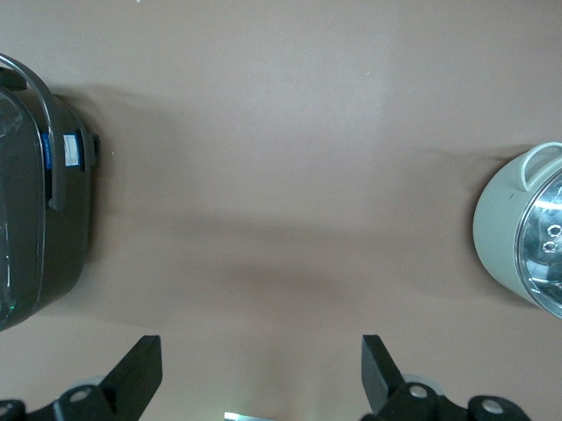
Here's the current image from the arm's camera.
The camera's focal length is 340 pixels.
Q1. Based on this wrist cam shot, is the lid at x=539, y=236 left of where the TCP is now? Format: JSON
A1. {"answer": false}

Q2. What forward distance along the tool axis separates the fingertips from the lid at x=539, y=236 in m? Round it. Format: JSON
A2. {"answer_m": 0.28}

